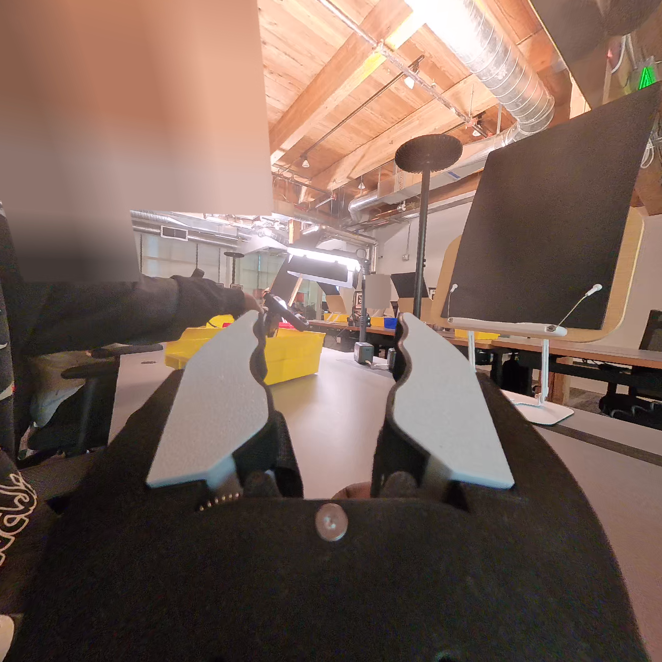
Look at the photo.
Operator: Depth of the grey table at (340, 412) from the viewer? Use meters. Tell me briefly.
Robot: The depth of the grey table at (340, 412) is 0.463 meters.
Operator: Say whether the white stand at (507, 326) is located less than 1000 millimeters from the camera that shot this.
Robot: yes
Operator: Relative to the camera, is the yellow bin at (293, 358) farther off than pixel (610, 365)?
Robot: no
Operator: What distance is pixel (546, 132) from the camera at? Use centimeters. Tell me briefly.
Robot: Pixel (546, 132) lies at roughly 59.6 centimeters from the camera.
